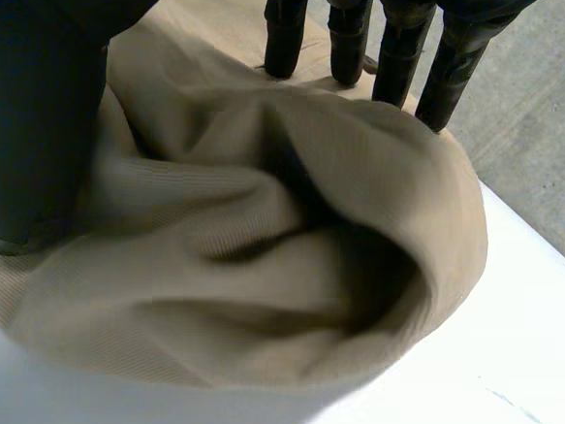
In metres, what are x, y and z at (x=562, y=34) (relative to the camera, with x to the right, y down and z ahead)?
(0.420, -0.266, 0.582)

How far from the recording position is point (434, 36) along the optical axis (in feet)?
2.302

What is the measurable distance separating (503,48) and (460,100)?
0.097m

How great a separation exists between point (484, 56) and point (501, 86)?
0.202 ft

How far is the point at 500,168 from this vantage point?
0.638m

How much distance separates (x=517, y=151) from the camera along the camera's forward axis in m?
0.622

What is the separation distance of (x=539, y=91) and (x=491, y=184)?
0.513 ft

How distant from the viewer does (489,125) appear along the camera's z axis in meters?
0.648

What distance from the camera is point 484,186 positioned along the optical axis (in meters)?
0.633

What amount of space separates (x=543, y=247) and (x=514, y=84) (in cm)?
27.3

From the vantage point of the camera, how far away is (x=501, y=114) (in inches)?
25.03

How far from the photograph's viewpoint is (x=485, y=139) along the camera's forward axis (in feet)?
2.141

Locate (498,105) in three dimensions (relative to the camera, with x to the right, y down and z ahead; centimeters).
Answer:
(35.8, -17.6, 63.9)

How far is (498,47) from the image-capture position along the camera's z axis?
63.7cm
